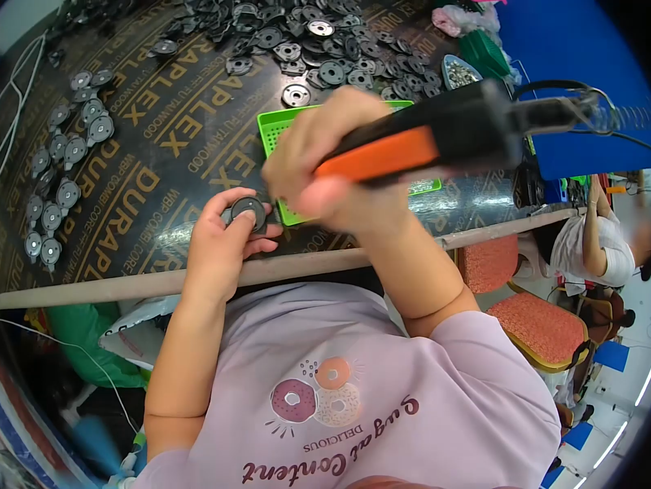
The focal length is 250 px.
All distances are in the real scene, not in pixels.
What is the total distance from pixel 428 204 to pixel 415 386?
0.977ft

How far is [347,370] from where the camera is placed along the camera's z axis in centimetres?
21.8

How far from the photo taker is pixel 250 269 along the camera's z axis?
0.308m

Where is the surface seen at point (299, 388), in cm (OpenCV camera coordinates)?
(-2.2, 13.8, 21.2)

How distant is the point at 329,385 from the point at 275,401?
54 millimetres

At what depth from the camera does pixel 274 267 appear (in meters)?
0.316

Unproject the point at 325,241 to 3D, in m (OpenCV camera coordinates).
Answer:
(0.000, -0.004, 0.341)

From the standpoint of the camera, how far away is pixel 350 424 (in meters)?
0.183

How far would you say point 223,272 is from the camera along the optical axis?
0.235 m

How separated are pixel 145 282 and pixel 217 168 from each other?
18.4cm

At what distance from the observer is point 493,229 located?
43.7cm

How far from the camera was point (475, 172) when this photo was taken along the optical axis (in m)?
0.425

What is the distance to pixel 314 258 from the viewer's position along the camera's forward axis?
329mm

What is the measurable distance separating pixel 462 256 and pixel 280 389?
841 millimetres

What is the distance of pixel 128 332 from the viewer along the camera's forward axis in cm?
49.0

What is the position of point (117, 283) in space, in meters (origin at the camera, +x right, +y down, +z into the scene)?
(-0.287, 0.054, 0.255)
